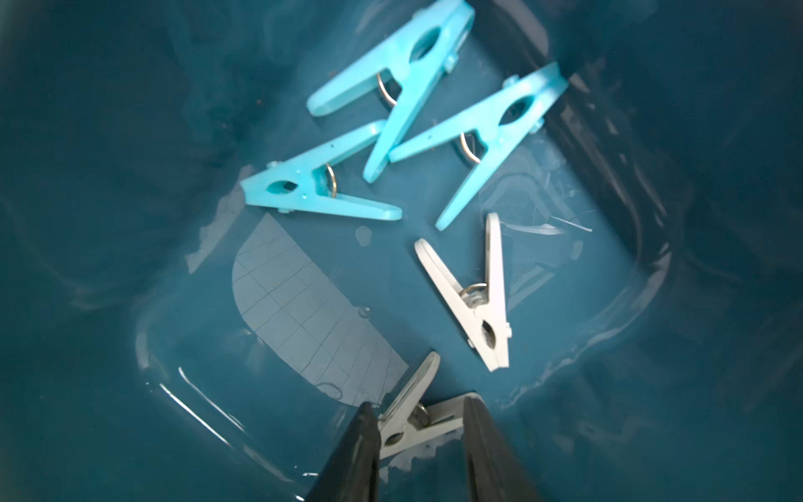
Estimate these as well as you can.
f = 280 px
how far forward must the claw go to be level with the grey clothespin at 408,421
1.6 cm
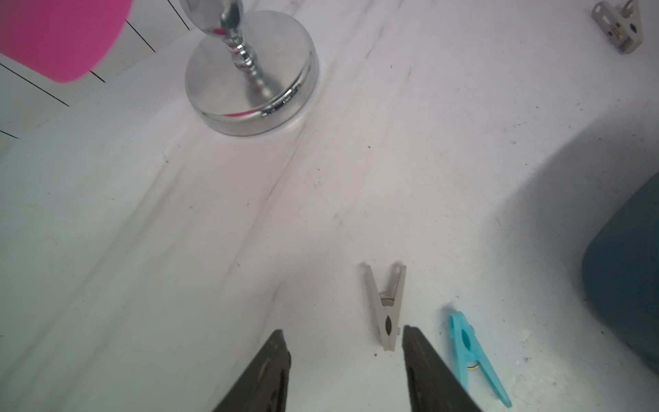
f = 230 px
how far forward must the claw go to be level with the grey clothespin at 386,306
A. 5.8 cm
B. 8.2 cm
A.
